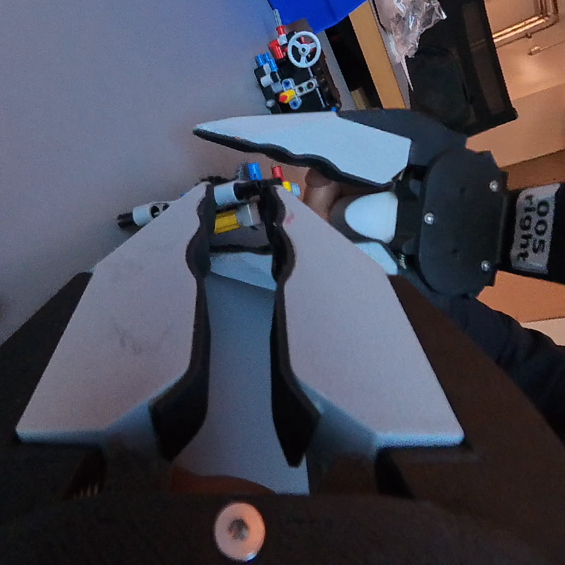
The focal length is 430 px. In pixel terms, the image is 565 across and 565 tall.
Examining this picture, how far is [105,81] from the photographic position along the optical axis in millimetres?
162

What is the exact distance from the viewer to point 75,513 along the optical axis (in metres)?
0.053

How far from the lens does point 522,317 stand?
4104 millimetres

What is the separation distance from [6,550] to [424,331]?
0.232 ft

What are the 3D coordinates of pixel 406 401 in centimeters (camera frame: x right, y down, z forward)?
(1.9, 1.8, 7.4)

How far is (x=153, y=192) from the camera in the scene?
0.584ft

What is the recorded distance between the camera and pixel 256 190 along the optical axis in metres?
0.149

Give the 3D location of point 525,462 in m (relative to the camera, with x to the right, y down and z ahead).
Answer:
(0.033, 0.024, 0.068)

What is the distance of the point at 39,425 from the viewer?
2.55 inches

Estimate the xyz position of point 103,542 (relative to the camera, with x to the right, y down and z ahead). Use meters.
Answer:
(-0.021, 0.029, 0.051)

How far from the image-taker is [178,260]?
96mm

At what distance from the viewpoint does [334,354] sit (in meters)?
0.080

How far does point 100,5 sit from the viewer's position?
16.7cm

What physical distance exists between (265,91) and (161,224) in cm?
25.0
